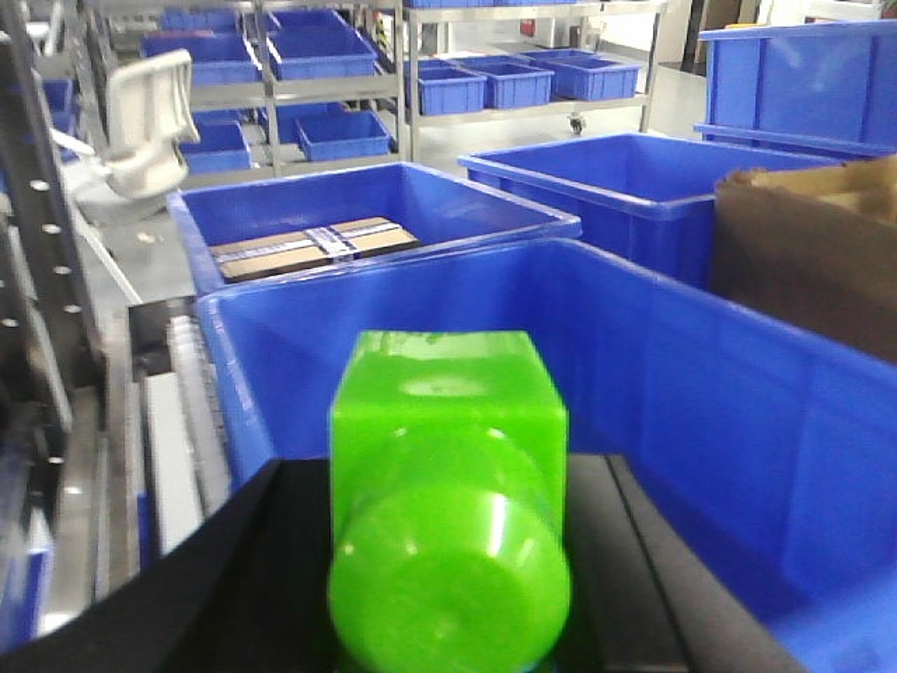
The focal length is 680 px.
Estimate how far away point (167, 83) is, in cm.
211.1
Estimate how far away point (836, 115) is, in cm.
101.9
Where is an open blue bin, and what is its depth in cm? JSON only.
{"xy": [729, 422], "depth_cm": 46.0}
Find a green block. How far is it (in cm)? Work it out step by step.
Pixel: (446, 400)
Opposite edges: (331, 501), (564, 501)
Size in pixels = 564 − 331 = 233 px
True size ≈ 3.0 cm
Depth = focal length × true size ÷ size in pixels = 680 × 3.0 ÷ 233 = 8.8 cm
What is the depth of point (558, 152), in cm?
112.2
